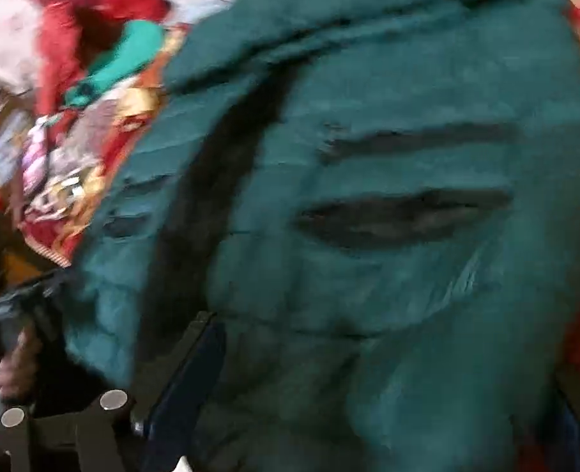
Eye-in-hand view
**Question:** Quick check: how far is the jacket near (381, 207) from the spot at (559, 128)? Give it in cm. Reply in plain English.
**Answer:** Straight-line distance, the jacket near (381, 207) to the spot at (559, 128): 8.7 centimetres.

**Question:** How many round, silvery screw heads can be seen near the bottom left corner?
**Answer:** There are two.

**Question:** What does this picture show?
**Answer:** A blurry close-up of a dark teal garment with black stripes, lying on a colourful patterned fabric, with dark gripper parts at the bottom left.

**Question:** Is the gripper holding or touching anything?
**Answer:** The gripper at the bottom edge is right up against the cloth, but it's too dark and blurry to tell whether it is holding it.

